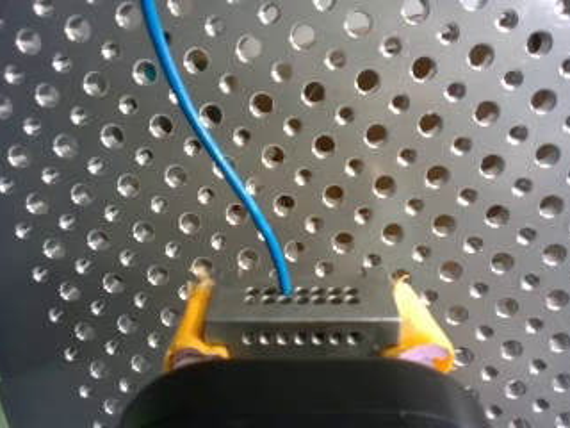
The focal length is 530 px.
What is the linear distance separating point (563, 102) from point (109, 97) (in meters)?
0.17

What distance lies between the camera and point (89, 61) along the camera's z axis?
204 mm

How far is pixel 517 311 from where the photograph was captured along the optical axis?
0.722 feet

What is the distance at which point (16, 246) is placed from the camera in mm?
231

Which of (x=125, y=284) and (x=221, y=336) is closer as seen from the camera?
(x=221, y=336)

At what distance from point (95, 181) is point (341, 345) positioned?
5.75 inches

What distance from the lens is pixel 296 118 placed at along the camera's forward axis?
20.5 centimetres

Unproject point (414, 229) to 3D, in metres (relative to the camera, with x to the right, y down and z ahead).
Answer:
(0.052, 0.006, 0.214)

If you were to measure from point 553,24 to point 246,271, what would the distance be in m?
0.15

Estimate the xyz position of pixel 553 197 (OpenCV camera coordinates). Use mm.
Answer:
(104, -7, 207)

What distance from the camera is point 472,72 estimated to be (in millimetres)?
194

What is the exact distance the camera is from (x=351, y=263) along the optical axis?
8.68 inches

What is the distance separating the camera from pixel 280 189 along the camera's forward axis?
213 millimetres

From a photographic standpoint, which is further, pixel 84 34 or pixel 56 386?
pixel 56 386

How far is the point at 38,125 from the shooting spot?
214mm

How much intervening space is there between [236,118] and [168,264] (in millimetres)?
69

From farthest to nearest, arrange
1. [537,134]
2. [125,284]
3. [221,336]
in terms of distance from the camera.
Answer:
[125,284] > [537,134] > [221,336]

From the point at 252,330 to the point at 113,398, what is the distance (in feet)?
0.56

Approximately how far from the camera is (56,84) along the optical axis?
0.683 ft

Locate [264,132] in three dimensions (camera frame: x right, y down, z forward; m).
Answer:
(-0.008, -0.031, 0.207)

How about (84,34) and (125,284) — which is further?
(125,284)

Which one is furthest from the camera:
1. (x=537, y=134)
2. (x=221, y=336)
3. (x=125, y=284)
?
(x=125, y=284)

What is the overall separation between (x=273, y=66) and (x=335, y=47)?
0.02 meters
